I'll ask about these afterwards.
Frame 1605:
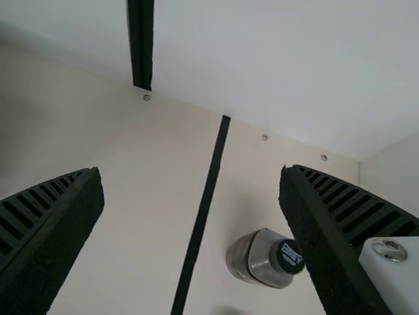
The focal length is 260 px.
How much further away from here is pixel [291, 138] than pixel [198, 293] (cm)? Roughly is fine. 15
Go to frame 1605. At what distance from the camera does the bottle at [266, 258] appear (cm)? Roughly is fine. 31
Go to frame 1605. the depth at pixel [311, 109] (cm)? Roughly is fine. 47
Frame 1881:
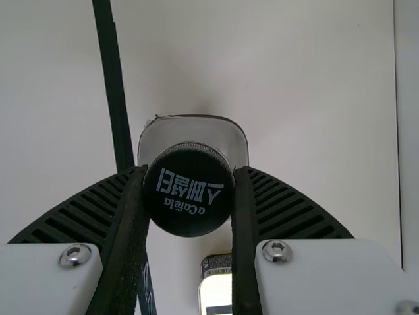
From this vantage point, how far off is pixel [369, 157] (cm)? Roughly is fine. 30
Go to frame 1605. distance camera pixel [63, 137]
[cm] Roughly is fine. 46
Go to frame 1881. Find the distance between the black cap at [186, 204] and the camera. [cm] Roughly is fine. 11
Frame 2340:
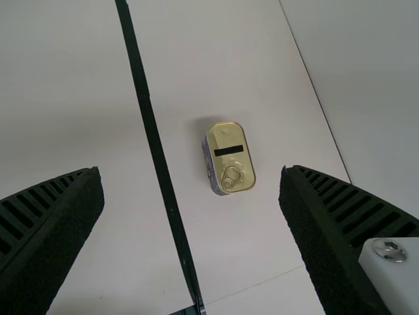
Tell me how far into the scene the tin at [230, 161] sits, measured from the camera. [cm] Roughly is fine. 36
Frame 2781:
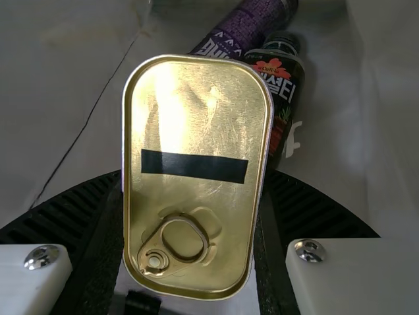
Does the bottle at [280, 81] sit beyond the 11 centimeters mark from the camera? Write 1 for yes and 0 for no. 1
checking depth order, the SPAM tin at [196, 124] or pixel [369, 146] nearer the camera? SPAM tin at [196, 124]
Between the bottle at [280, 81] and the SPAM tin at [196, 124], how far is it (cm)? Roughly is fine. 15
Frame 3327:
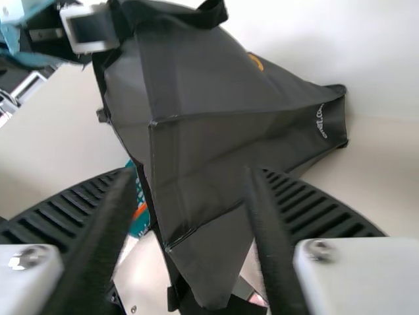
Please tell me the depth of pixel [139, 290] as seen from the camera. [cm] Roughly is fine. 57
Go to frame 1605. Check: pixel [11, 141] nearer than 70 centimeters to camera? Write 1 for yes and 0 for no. 1
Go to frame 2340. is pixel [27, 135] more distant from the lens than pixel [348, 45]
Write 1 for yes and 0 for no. 0
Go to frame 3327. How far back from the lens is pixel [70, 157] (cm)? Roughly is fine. 85
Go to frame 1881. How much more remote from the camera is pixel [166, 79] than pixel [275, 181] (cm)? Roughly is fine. 17
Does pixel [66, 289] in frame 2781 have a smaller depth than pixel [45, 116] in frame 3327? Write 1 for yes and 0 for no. 1
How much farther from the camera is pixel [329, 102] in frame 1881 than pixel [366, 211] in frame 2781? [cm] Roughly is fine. 5
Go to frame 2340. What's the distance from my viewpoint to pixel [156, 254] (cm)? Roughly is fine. 35
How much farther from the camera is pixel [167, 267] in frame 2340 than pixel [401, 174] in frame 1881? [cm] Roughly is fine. 5
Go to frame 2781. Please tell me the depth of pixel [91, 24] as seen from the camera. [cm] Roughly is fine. 38
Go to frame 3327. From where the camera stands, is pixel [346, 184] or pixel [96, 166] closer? pixel [346, 184]
